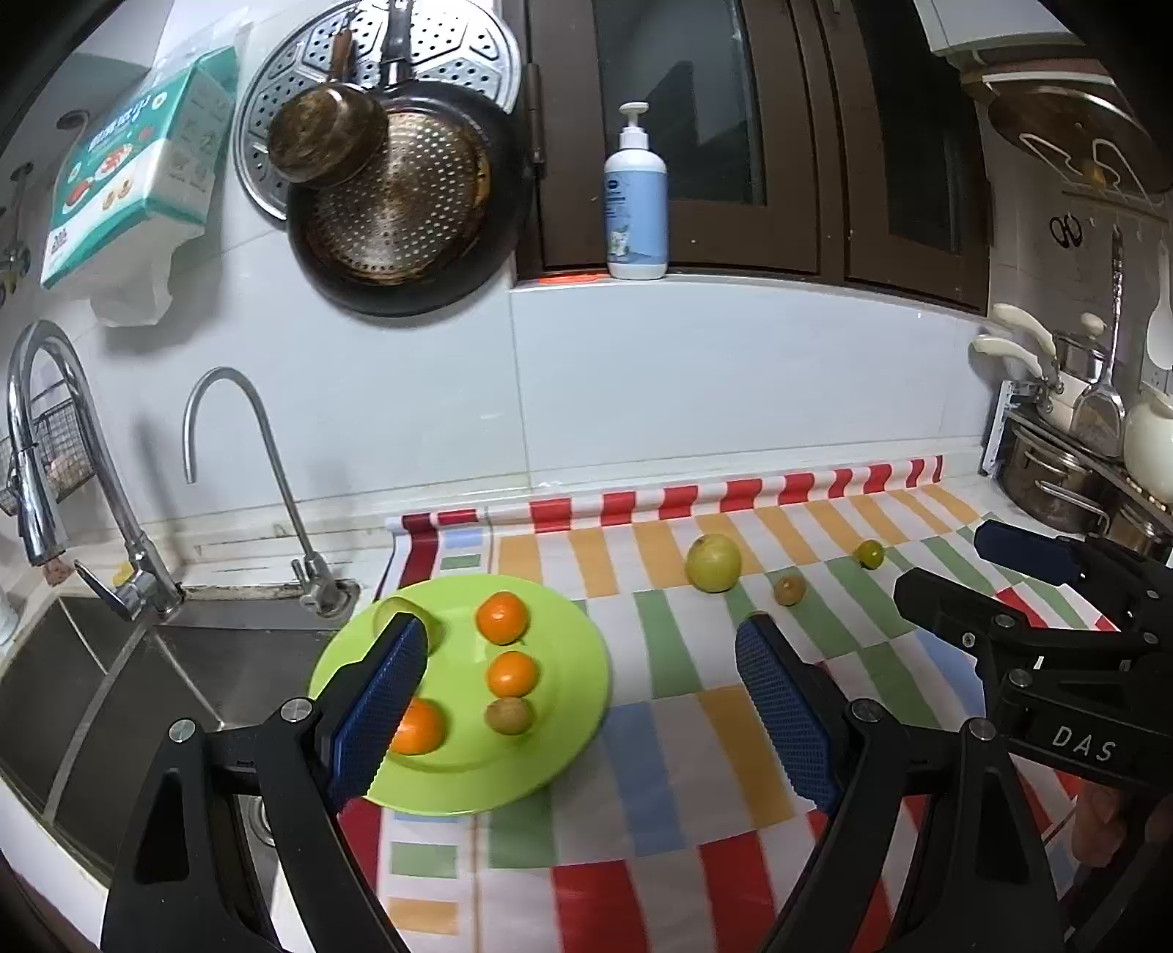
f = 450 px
**Question:** Suppose the large yellow-green fruit near (715, 557) is rotated so it points at the orange near (503, 616). Does it then point left or right in the camera's view?
a) left
b) right
**Answer:** a)

**Question:** Claim one: the orange near (503, 616) sits left of the large yellow-green fruit near (715, 557). Claim two: the orange near (503, 616) sits right of the large yellow-green fruit near (715, 557). Which claim is true, the second claim or the first claim?
a) the second claim
b) the first claim
**Answer:** b)

**Question:** If a pan meant to centre the tall faucet near (323, 594) went the right way but far too far, which edge of the view would the tall faucet near (323, 594) drift toward, left or right?
a) left
b) right
**Answer:** b)

**Question:** If the image were rotated a full 360 degrees, which side would the tall faucet near (323, 594) be on, left or right?
a) left
b) right
**Answer:** a)

